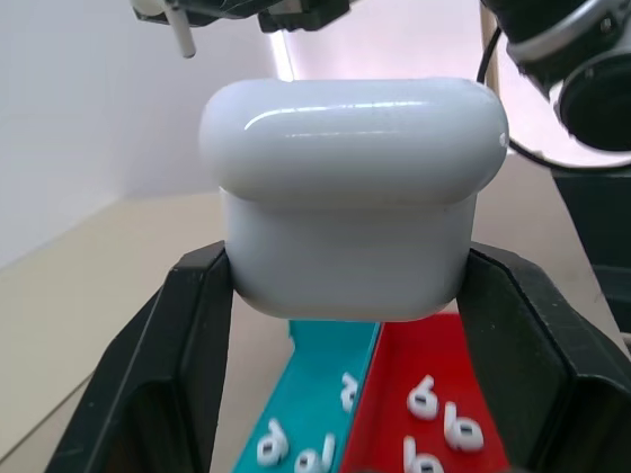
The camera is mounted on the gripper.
### From the viewpoint of this shot, is the spot at (393, 198) under 20 cm away? Return a boolean.
True

### From the viewpoint of this shot, is the spot at (287, 359) under 10 cm away? Return a boolean.
False

### From the viewpoint of this shot, is the spot at (567, 337) under 9 cm away? Return a boolean.
True

### From the viewpoint of this shot, is the spot at (357, 296) under 5.3 cm away? Return a boolean.
False

### From the viewpoint of this shot, is the spot at (535, 304) under 10 cm away? Return a boolean.
True

### From the viewpoint of this shot, is the spot at (399, 187) under 18 cm away? Return a boolean.
True

### What's the camera's distance to the spot at (535, 30)?
24.1 cm

